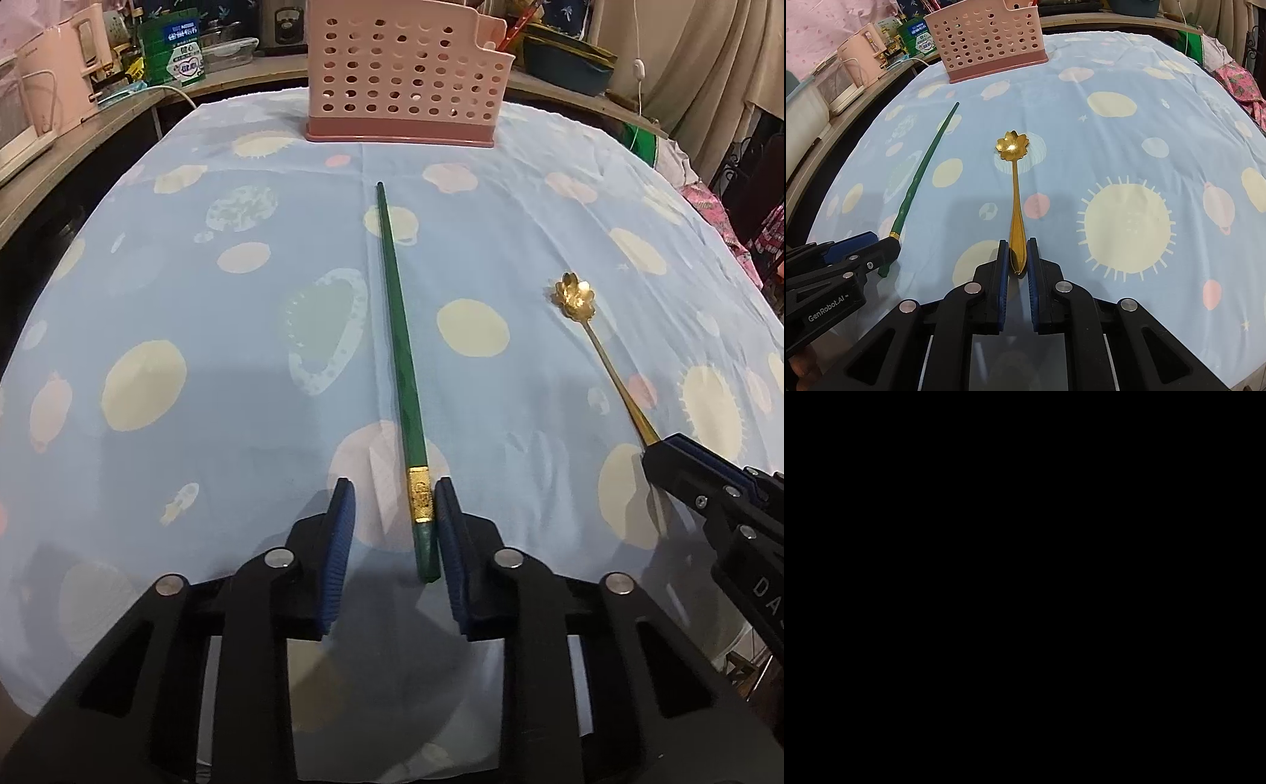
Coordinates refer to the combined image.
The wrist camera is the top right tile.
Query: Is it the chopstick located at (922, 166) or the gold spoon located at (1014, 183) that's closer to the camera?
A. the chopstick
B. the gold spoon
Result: B
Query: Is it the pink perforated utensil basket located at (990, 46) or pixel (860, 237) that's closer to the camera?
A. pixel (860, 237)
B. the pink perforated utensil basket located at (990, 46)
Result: A
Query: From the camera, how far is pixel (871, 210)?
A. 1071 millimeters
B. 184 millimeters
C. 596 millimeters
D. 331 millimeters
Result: B
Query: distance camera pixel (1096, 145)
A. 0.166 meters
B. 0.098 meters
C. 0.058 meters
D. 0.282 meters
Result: A
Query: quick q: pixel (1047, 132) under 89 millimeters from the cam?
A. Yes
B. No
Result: B
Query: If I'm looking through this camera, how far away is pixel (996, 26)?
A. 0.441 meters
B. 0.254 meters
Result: B
